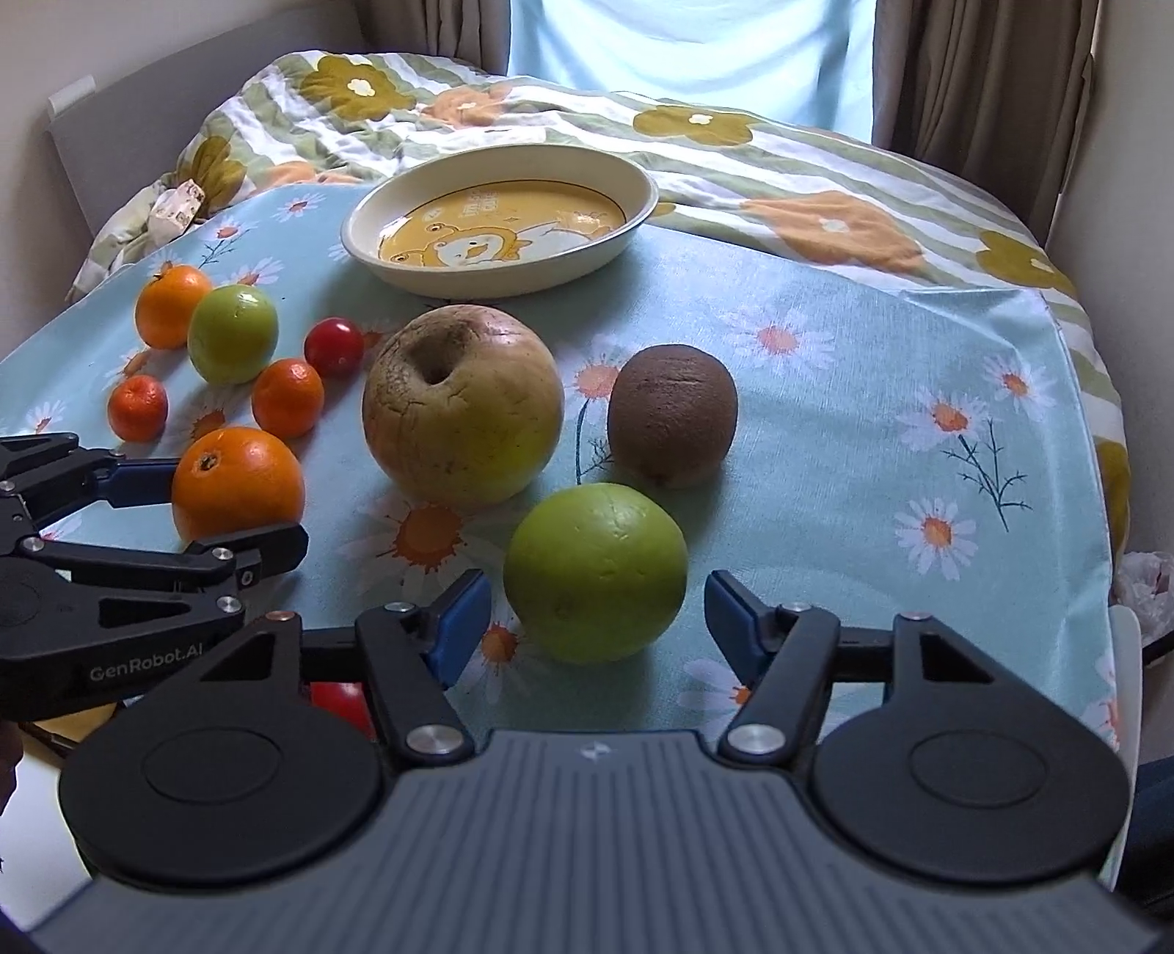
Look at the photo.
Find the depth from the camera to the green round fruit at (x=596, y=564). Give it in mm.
121
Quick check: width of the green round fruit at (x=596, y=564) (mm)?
44
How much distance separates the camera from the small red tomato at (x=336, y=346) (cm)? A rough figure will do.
24
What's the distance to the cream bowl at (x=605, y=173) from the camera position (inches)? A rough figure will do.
14
